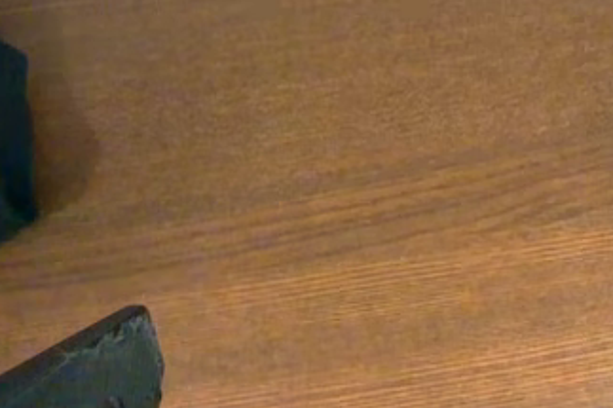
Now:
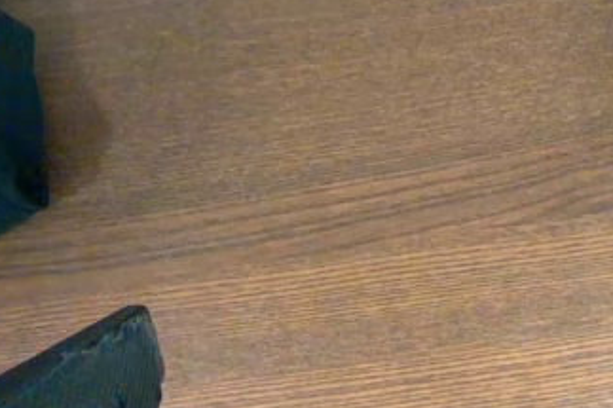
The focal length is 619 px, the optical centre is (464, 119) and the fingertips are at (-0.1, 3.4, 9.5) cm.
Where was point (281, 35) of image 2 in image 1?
[265, 57]
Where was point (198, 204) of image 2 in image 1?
[183, 217]
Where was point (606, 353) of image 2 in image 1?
[580, 353]
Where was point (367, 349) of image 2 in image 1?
[347, 354]
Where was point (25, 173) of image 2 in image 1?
[15, 190]
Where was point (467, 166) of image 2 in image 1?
[444, 176]
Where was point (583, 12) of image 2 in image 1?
[552, 31]
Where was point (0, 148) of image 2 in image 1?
out of view
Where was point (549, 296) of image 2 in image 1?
[524, 299]
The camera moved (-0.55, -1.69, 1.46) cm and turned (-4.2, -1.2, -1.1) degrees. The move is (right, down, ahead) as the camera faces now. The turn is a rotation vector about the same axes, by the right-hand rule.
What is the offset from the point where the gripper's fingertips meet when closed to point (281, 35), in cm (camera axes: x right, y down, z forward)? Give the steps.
Match in image 1: (265, 57)
Lens distortion: small
With the camera's turn undone = (265, 57) rotated by (4.2, 1.2, 1.1) degrees = (279, 8)
Parallax in y = 8 − 35 = -27 px
Pixels from centre = 8 − 119 = -111 px
Depth = (focal length × move down − pixels from centre × move ahead) ÷ parallax = (619 × (-1.69) − (-111) × 1.46) ÷ (-27) = (-1046.11 − (-162.06)) ÷ (-27) = -884.05 ÷ (-27) = 32.7 cm
Right of the camera = (x − centre x) × depth ÷ focal length = (281 − 464) × 32.7 ÷ 619 = -9.7 cm
Down from the camera = (y − centre y) × depth ÷ focal length = (35 − 119) × 32.7 ÷ 619 = -4.4 cm
From the fingertips = (right, down, depth) − fingertips = (-9.7, -4.4, 32.7) − (-0.1, 3.4, 9.5) = (-9.6, -7.8, 23.2) cm
Between the fingers? no
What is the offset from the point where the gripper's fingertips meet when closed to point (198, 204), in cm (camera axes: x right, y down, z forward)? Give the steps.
Match in image 1: (183, 217)
Lens distortion: small
With the camera's turn undone = (183, 217) rotated by (4.2, 1.2, 1.1) degrees = (199, 165)
Parallax in y = 165 − 204 = -39 px
Pixels from centre = 165 − 119 = 46 px
Depth = (focal length × move down − pixels from centre × move ahead) ÷ parallax = (619 × (-1.69) − 46 × 1.46) ÷ (-39) = (-1046.11 − 67.16) ÷ (-39) = -1113.27 ÷ (-39) = 28.5 cm
Right of the camera = (x − centre x) × depth ÷ focal length = (198 − 464) × 28.5 ÷ 619 = -12.2 cm
Down from the camera = (y − centre y) × depth ÷ focal length = (204 − 119) × 28.5 ÷ 619 = 3.9 cm
From the fingertips = (right, down, depth) − fingertips = (-12.2, 3.9, 28.5) − (-0.1, 3.4, 9.5) = (-12.1, 0.5, 19.0) cm
Between the fingers? no
